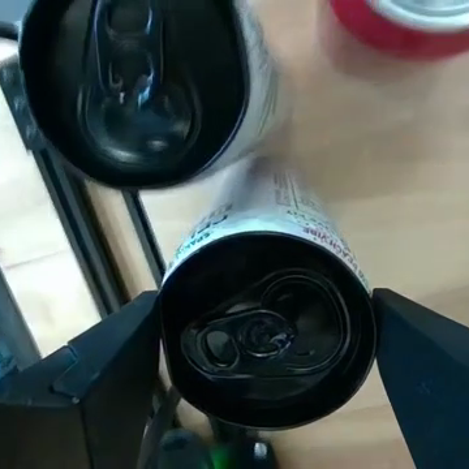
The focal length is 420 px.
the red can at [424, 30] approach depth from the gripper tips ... 24 millimeters
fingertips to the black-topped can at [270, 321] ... 8 millimeters
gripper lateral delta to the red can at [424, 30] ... 41 millimeters right
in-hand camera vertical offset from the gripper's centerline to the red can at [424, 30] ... 69 millimeters up
